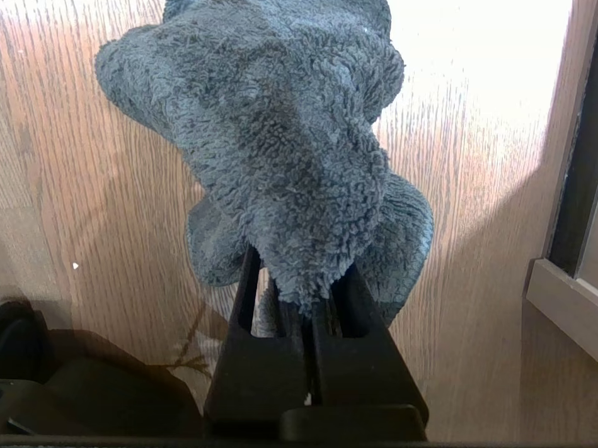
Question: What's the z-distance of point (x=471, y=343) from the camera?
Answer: 0.543 m or so.

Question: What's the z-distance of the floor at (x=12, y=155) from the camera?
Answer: 0.420 m or so.

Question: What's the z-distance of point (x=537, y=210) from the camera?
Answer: 0.474 m or so.

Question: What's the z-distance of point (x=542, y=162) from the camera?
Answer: 0.454 m or so.

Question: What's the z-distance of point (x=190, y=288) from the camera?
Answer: 0.497 m or so.

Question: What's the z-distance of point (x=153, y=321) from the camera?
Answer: 0.511 m or so.

